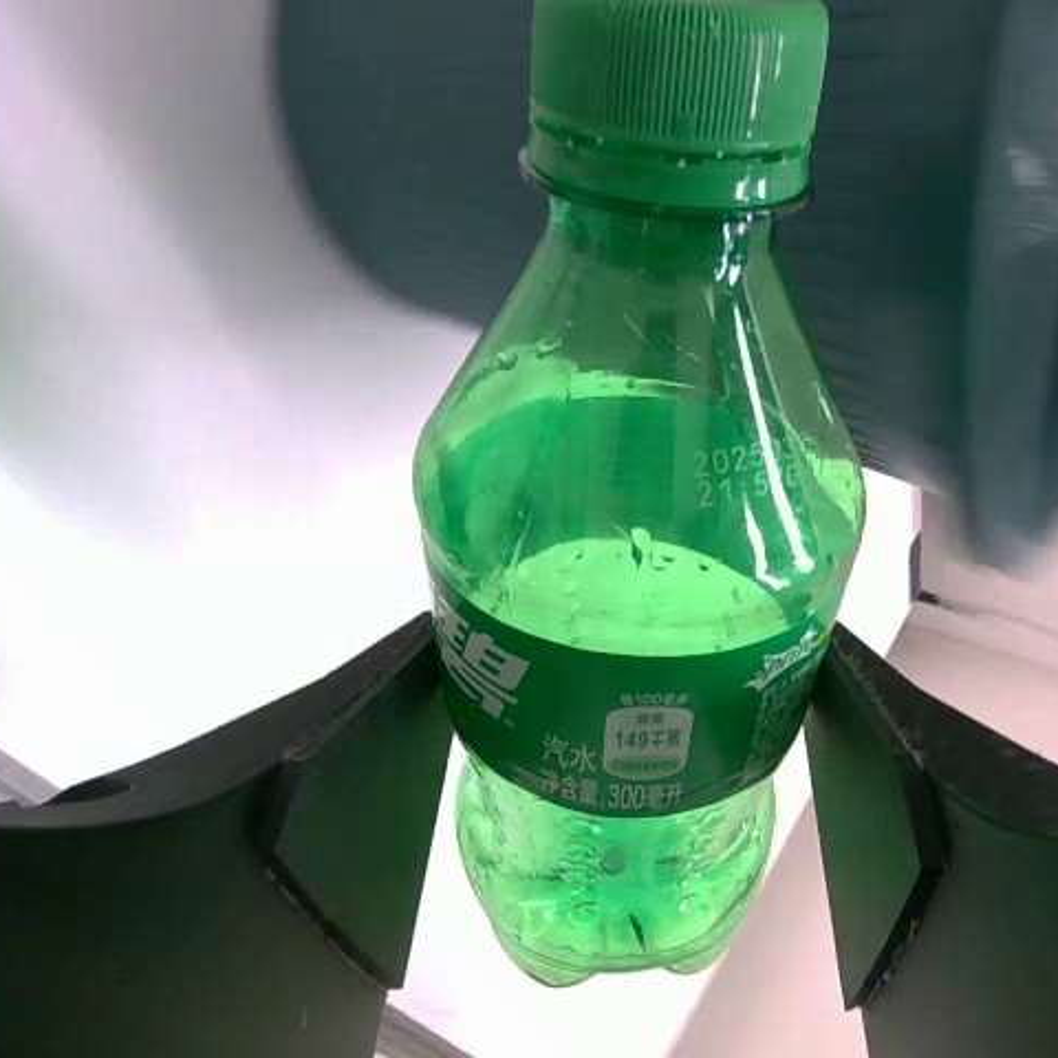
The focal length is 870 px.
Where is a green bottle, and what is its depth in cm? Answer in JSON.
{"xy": [640, 483], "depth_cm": 9.6}
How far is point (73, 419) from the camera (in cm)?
25.6
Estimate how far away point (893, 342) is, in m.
0.158
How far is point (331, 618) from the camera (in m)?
0.355
